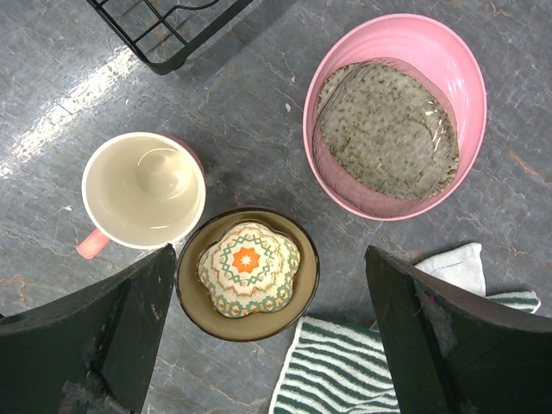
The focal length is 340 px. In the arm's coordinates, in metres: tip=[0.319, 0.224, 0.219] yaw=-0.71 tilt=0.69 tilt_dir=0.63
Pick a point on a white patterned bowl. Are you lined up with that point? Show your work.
White patterned bowl: at (248, 266)
Spot straight below the gripper: (233, 188)
Offset right in the image ≈ 0.012 m
Offset up in the image ≈ -0.079 m
Image right, in the arm's axes = (cos(yaw), sin(yaw)) = (cos(-0.71), sin(-0.71)) = (0.758, -0.652)
Image up, in the arm's axes = (-sin(yaw), cos(yaw)) = (0.652, 0.758)
Move = offset right · image right + offset up · image up = 0.012 · (0.758, -0.652) + (-0.079) · (0.652, 0.758) = (-0.042, -0.068) m
Goal = tip + move = (0.319, 0.224) + (-0.042, -0.068) = (0.277, 0.156) m
Distance to move = √((-0.042)² + (-0.068)²) = 0.080 m
Lined up (within 0.02 m)? 0.080 ≥ 0.02, so no
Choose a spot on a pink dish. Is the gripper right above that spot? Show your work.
Pink dish: at (392, 129)
Spot straight below the gripper: (233, 188)
Offset right in the image ≈ 0.165 m
Offset up in the image ≈ 0.059 m
Image right, in the arm's axes = (cos(yaw), sin(yaw)) = (cos(-0.71), sin(-0.71)) = (0.758, -0.652)
Image up, in the arm's axes = (-sin(yaw), cos(yaw)) = (0.652, 0.758)
Move = offset right · image right + offset up · image up = 0.165 · (0.758, -0.652) + 0.059 · (0.652, 0.758) = (0.164, -0.063) m
Goal = tip + move = (0.319, 0.224) + (0.164, -0.063) = (0.483, 0.161) m
Distance to move = √(0.164² + (-0.063)²) = 0.176 m
Lined up (within 0.02 m)? 0.176 ≥ 0.02, so no
